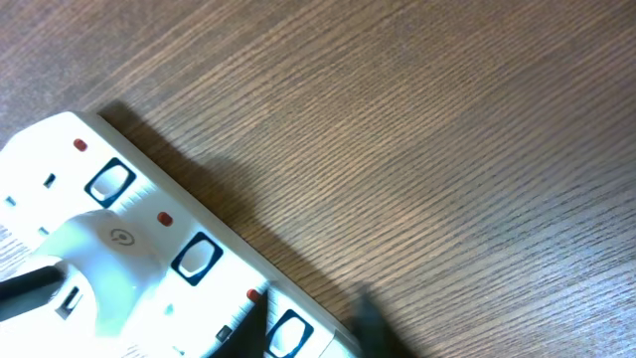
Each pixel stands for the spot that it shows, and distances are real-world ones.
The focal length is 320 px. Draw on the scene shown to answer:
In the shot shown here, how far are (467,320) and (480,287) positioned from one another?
1.7 cm

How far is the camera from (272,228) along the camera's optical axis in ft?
0.526

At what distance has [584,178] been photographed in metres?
0.139

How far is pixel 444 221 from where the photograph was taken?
0.488ft

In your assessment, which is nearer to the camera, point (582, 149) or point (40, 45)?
point (582, 149)

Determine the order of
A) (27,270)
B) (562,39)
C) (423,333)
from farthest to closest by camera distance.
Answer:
1. (423,333)
2. (562,39)
3. (27,270)

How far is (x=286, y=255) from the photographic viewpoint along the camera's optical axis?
0.161m

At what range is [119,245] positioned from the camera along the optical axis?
0.121 metres

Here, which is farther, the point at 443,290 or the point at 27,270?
the point at 443,290

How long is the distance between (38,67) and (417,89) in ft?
0.648

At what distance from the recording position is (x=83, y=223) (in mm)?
120

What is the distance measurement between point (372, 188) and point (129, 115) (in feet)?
0.423

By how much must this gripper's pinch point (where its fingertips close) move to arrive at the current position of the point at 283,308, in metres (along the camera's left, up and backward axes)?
(0.014, -0.023, -0.047)

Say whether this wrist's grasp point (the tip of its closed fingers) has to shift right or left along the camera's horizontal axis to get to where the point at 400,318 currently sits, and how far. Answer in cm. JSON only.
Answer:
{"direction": "right", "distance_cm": 4.2}

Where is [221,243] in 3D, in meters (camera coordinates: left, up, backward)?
(0.042, -0.029, -0.145)

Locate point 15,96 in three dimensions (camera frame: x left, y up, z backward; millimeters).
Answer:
(164, 44, -174)

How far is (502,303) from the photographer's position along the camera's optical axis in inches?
5.86

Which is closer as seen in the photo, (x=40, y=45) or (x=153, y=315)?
(x=153, y=315)

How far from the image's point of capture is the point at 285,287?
15.0cm

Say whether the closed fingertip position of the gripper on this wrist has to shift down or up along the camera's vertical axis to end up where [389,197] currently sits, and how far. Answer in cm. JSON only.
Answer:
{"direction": "up", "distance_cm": 2.6}

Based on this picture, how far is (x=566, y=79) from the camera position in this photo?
0.136 meters

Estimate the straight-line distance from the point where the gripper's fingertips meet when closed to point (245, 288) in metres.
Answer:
0.058

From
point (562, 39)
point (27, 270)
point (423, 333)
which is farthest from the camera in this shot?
point (423, 333)

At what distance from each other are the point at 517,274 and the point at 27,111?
264 millimetres

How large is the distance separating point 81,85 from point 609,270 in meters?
0.270

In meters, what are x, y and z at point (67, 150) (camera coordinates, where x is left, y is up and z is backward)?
(0.114, 0.013, -0.147)

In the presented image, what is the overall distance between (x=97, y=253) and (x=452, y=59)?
0.162m
